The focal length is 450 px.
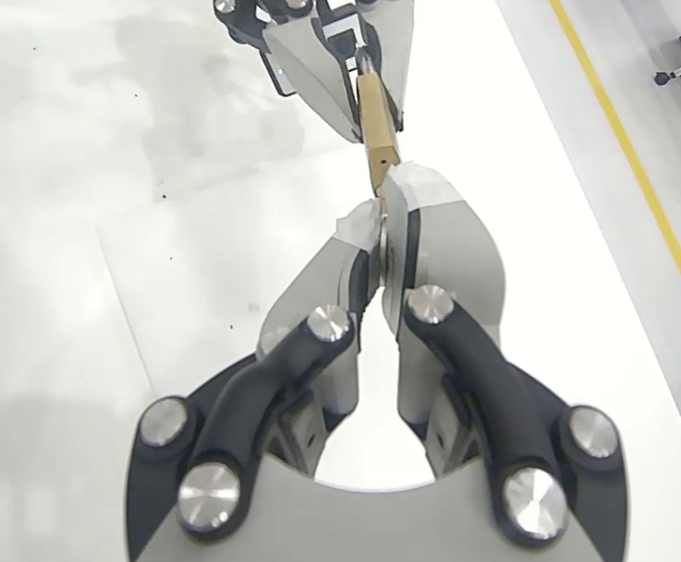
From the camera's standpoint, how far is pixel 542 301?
0.433 metres

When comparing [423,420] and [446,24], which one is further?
[446,24]

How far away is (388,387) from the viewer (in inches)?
13.73

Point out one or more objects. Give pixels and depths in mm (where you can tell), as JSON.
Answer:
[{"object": "brass lock", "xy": [375, 129], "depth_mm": 135}, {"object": "key", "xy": [386, 250]}]

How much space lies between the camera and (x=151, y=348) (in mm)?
290

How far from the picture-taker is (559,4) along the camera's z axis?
76.61 inches

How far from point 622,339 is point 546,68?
1743 millimetres

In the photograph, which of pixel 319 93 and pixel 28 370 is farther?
pixel 28 370

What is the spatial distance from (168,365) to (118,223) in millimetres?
98

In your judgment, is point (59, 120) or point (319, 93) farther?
point (59, 120)

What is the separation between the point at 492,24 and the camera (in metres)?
0.487

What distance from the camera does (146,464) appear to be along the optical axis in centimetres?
7.5

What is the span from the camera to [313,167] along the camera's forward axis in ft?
1.145

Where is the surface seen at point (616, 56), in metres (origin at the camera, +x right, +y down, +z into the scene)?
(1.459, -1.153, 2.057)

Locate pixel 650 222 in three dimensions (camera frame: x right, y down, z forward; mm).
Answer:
(1363, -245, 1834)

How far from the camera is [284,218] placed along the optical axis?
333mm

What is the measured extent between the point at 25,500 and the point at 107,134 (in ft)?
0.741

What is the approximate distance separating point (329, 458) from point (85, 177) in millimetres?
251
